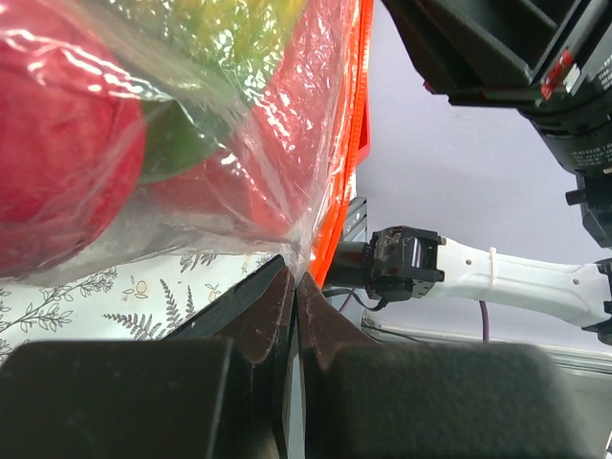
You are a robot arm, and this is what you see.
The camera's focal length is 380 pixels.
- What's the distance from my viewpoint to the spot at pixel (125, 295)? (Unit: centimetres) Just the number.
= 20.4
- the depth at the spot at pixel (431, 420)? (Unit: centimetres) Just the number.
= 2.9
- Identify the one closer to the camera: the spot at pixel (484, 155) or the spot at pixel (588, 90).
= spot at pixel (588, 90)
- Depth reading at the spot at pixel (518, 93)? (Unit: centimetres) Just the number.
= 16.2
